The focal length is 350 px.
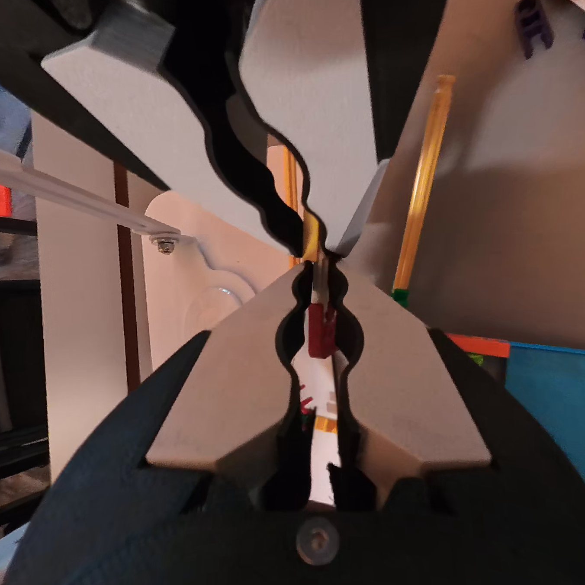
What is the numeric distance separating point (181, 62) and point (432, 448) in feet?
0.31

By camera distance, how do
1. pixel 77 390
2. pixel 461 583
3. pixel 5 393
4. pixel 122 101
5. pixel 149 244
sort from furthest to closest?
pixel 5 393, pixel 77 390, pixel 149 244, pixel 122 101, pixel 461 583

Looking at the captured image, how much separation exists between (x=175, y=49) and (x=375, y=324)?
7.8cm

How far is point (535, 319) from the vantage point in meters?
0.14

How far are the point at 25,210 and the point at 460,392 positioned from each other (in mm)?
3151

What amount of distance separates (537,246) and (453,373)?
0.10 m

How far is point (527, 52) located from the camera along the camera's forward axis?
144 mm

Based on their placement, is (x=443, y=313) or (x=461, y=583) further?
(x=443, y=313)

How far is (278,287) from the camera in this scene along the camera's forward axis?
0.372ft

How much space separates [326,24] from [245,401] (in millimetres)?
73

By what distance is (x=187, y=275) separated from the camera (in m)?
0.27

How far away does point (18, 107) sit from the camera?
101.25 inches

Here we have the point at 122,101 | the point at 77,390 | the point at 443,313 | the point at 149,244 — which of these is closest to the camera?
the point at 122,101

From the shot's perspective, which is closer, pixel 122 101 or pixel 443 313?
pixel 122 101

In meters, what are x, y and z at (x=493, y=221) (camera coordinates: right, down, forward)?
(0.094, -0.033, 0.154)

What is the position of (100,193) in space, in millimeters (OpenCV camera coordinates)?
(-178, -92, 348)

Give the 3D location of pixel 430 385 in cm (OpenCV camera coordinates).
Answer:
(3.1, 2.1, 7.5)

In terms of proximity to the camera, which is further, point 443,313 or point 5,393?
point 5,393

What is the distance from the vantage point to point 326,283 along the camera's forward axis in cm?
13.8

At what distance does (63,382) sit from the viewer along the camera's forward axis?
39.1cm

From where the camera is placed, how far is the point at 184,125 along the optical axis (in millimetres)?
84

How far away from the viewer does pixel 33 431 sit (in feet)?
3.56
